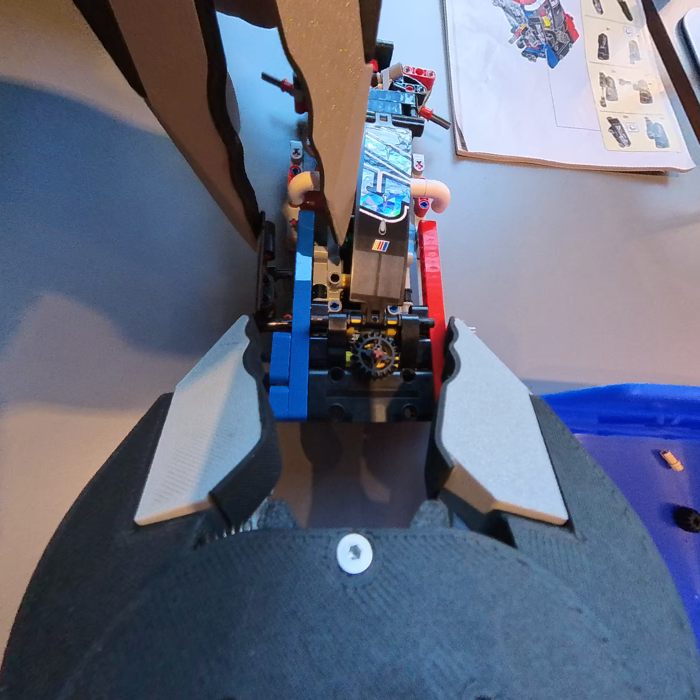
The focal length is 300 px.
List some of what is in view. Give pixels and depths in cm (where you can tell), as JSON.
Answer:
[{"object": "blue plastic bin", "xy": [624, 407]}, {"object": "bare grey tabletop", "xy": [110, 259], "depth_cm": 17.9}, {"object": "white paper instruction booklet", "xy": [558, 84], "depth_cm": 24.6}]

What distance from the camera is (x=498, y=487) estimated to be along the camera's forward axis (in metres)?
0.064

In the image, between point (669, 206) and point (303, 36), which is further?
point (669, 206)

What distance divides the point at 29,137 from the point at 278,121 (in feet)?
0.504

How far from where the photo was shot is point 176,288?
0.180m

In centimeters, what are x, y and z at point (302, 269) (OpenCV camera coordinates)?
(-2.2, -3.8, 14.0)

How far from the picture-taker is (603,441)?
0.611 ft

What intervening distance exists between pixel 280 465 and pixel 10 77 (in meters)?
0.312

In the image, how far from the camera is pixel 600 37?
0.855 ft

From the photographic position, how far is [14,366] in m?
0.161

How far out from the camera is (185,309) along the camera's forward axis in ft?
0.583

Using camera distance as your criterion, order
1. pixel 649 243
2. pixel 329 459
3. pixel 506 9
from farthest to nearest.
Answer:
1. pixel 506 9
2. pixel 649 243
3. pixel 329 459

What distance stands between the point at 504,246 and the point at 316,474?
0.642 feet

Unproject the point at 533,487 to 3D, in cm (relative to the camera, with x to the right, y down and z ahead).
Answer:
(3.9, 2.9, 6.4)

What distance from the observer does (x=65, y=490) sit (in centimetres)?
15.3

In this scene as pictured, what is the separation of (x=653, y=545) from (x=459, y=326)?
0.081 m

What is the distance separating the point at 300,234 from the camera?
0.476ft
